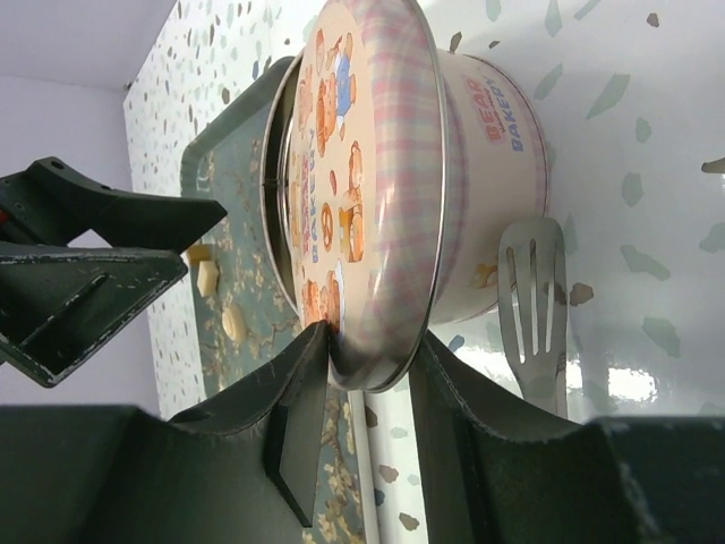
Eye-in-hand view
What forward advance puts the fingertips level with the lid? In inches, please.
approx. 0.4 inches

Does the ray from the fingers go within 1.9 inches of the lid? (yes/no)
no

